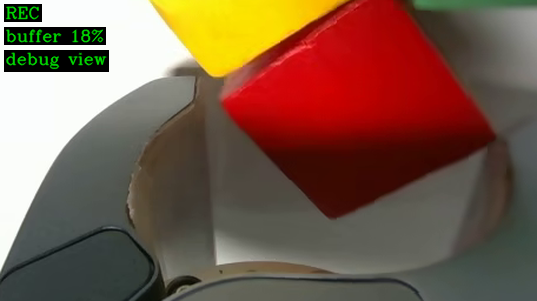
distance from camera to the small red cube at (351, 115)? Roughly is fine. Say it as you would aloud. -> ten centimetres
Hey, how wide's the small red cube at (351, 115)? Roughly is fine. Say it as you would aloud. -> four centimetres
